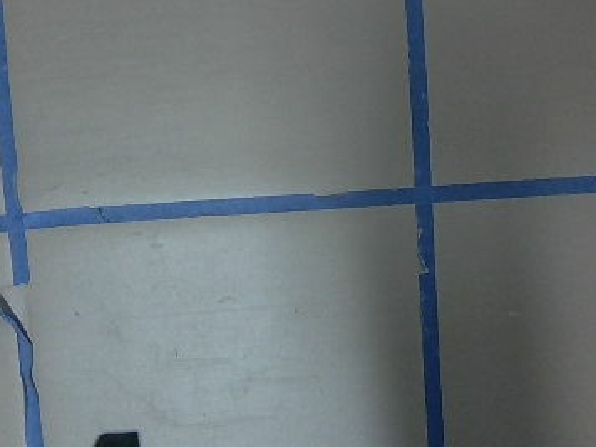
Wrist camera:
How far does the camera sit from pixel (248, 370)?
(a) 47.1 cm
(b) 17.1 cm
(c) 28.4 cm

a

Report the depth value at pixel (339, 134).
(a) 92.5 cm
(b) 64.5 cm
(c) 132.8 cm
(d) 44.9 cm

d

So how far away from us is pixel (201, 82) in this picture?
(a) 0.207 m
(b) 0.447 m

b

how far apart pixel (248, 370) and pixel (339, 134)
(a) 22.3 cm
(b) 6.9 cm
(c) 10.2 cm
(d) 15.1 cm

d

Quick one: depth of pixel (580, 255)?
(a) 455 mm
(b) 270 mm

a

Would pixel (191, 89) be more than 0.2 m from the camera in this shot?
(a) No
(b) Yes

b

